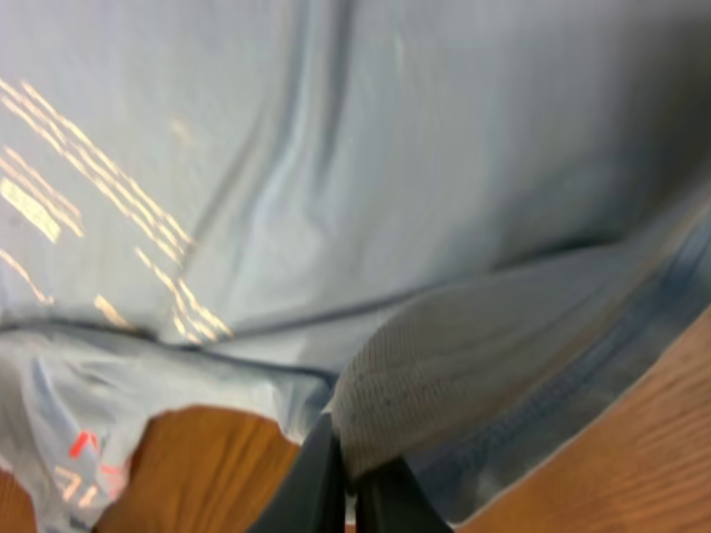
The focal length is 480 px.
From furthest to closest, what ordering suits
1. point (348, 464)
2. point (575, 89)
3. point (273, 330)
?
point (273, 330)
point (575, 89)
point (348, 464)

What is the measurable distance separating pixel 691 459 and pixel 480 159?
0.461ft

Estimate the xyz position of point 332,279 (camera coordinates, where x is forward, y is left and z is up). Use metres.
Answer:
(0.209, 0.010, -0.005)

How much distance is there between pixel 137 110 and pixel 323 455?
0.19m

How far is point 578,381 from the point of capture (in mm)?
174

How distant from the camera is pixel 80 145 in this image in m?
0.23

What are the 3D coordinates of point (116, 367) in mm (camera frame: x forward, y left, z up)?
(302, 152, -65)

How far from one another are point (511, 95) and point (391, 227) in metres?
0.06

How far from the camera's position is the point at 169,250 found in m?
0.24

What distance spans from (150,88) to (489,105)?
5.41 inches

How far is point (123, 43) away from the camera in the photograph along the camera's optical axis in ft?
0.63

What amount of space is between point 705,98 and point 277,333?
18.9 cm

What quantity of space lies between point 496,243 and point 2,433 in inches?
19.33

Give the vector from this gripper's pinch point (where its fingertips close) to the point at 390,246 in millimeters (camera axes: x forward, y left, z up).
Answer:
(95, -15, 42)

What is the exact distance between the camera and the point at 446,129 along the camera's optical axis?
0.526ft

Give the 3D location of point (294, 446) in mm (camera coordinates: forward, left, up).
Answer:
(279, 36, -105)

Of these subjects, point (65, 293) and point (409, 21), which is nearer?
point (409, 21)

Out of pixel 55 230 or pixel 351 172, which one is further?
pixel 55 230

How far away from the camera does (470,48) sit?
146 mm

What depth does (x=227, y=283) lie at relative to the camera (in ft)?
0.77

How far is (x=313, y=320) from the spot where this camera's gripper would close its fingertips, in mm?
131

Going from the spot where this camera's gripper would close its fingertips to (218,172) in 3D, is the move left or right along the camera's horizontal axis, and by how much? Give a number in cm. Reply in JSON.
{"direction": "left", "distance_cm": 5.7}

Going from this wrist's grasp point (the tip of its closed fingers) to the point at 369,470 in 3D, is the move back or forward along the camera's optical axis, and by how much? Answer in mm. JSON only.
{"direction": "back", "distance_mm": 26}

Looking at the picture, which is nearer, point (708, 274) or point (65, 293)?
point (708, 274)

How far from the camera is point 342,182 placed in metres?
0.18

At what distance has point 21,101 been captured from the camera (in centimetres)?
23.0

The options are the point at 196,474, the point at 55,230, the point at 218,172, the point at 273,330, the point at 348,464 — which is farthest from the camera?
the point at 196,474
